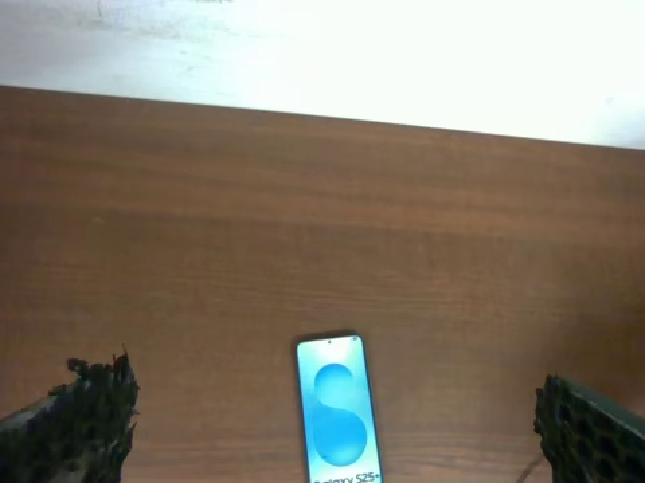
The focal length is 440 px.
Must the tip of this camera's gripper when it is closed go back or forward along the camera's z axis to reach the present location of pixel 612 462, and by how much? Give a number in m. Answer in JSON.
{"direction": "back", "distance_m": 0.023}

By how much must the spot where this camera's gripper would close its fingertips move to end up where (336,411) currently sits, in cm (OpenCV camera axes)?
(1.1, 14.5, 36.2)

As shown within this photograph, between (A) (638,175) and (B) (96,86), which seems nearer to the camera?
(B) (96,86)

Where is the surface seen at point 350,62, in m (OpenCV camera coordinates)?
(0.030, -0.193, 0.469)

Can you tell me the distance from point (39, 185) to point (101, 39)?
180 millimetres

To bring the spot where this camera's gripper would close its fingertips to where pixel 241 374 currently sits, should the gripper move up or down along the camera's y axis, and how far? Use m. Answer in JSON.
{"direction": "down", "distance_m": 0.108}

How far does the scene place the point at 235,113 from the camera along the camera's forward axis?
21.92 inches

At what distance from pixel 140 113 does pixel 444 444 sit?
20.63 inches

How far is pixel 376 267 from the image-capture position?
0.51m

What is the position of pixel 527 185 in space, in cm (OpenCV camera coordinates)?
(27.2, -7.4, 56.4)

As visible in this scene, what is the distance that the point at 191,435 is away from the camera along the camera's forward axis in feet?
1.47

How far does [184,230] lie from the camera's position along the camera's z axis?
1.666ft

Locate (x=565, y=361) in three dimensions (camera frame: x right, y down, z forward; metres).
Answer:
(0.288, 0.143, 0.500)

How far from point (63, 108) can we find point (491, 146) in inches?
21.29

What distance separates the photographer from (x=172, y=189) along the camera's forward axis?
52.0 cm

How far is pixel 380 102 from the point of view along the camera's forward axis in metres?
0.53

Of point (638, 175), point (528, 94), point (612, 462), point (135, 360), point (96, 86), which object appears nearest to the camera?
point (612, 462)

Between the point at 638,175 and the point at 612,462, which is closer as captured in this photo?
the point at 612,462

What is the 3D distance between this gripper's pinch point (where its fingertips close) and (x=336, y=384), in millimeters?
388

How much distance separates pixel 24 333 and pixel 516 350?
1.761 ft

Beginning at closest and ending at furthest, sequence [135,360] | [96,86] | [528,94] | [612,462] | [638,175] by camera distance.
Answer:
[612,462], [135,360], [528,94], [96,86], [638,175]

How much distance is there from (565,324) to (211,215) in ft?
1.46

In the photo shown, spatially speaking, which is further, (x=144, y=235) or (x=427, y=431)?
(x=144, y=235)

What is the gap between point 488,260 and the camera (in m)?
0.53

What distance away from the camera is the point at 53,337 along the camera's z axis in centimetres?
46.3

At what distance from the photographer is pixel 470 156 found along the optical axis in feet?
1.87

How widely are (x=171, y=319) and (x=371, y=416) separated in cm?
23.8
